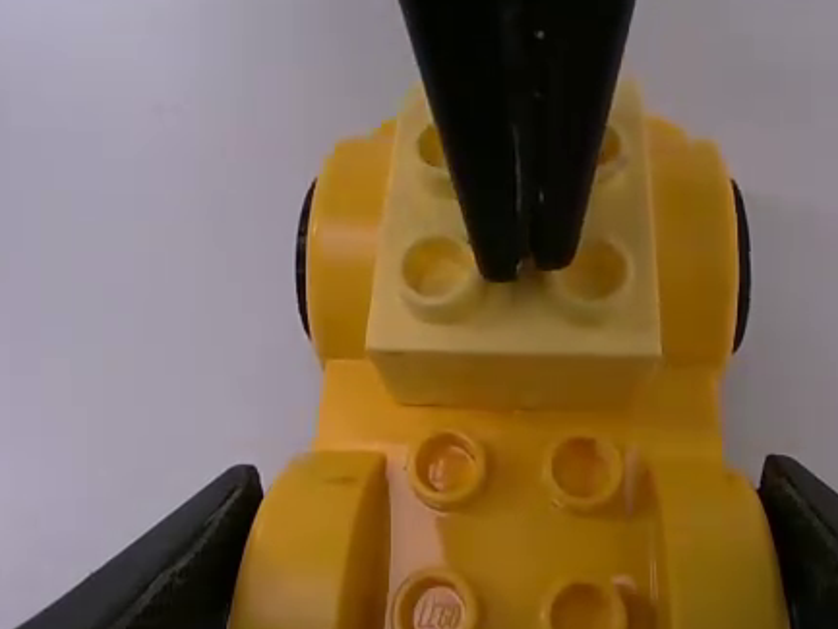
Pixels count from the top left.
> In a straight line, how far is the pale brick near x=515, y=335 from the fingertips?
Around 2.6 centimeters.
